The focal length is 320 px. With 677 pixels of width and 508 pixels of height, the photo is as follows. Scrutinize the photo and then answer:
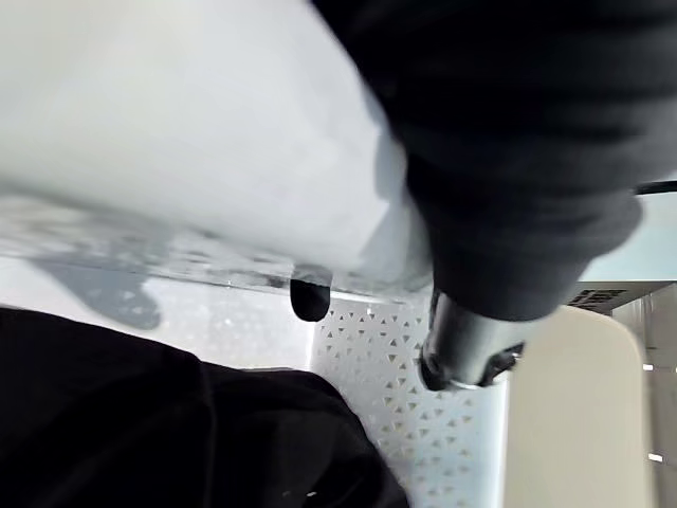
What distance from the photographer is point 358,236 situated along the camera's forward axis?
63 millimetres

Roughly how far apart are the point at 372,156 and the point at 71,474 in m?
0.098

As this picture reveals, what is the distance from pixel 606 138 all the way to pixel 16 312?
0.463 ft

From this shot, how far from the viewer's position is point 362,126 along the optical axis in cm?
4.4

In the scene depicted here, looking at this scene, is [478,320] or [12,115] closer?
[12,115]

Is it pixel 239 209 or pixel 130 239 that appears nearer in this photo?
pixel 239 209

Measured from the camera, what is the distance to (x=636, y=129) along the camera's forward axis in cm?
3.6

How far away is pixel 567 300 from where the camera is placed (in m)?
0.063

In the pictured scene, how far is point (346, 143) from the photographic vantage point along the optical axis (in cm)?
4.4

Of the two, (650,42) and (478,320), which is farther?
(478,320)

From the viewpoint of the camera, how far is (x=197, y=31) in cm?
3.0

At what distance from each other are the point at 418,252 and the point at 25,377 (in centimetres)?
10.3

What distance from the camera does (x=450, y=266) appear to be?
0.211 ft

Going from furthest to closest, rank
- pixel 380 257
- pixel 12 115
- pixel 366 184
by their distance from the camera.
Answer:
pixel 380 257 > pixel 366 184 > pixel 12 115

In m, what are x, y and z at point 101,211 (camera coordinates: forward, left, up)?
(0.044, 0.033, 0.007)

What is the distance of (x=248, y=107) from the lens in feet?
0.115

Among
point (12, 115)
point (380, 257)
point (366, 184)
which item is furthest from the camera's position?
point (380, 257)

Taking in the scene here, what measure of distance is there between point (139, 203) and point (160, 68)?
17 millimetres

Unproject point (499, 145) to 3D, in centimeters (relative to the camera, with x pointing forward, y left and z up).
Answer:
(4.0, -1.9, 1.5)

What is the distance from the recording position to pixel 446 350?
82mm

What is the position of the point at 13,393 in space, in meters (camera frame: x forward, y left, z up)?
(0.076, 0.080, -0.031)

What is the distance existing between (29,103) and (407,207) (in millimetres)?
53

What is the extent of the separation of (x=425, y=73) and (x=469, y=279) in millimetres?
40
